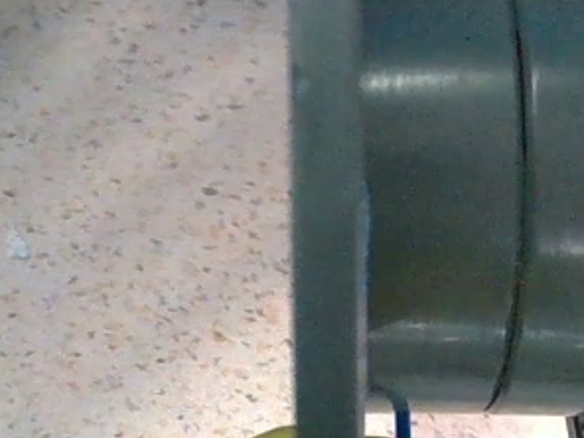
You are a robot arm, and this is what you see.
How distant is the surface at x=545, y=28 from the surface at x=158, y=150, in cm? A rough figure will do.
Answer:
Around 19cm
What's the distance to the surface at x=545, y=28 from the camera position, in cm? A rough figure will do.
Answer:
Around 11cm
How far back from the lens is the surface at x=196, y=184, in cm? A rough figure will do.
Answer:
Around 28cm
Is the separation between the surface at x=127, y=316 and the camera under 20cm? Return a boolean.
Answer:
False
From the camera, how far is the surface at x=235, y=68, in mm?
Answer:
Around 273mm
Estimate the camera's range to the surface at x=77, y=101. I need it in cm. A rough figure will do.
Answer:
Around 28cm
